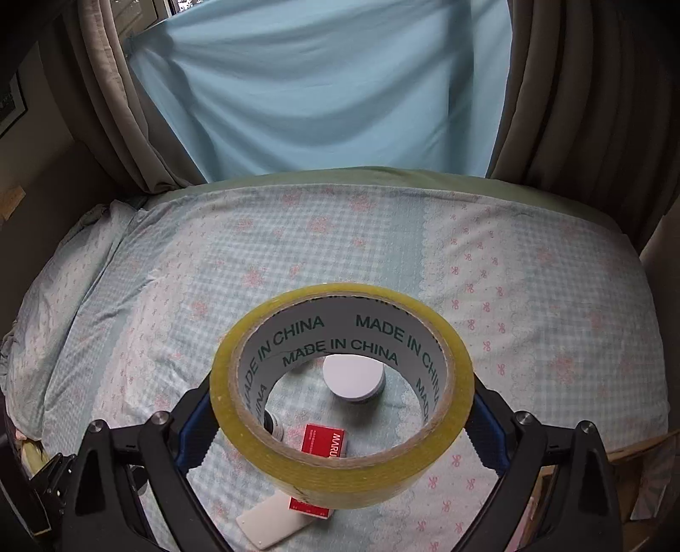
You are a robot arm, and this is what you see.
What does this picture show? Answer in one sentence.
A gripper holds a roll of tape above a patterned cloth with a few small objects on it, with a blue sheet and dark curtains behind.
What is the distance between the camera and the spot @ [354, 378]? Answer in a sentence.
The z-distance from the camera to the spot @ [354, 378] is 27.4 centimetres.
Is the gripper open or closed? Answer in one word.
Open
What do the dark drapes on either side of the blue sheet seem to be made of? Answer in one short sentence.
They seem to be made of fabric.
